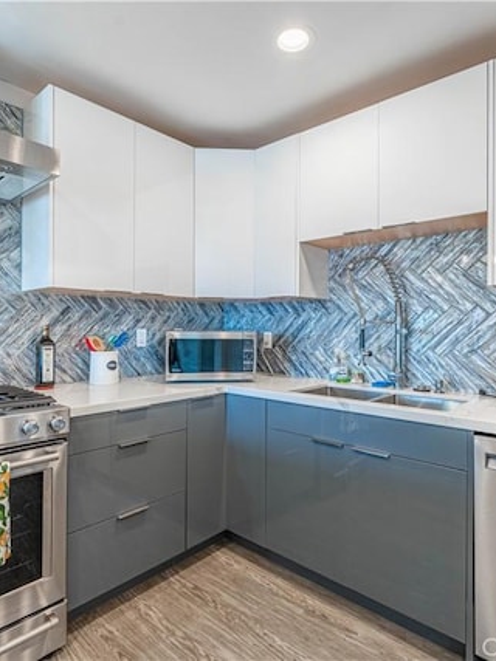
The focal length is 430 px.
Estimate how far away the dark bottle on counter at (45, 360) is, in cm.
221.3
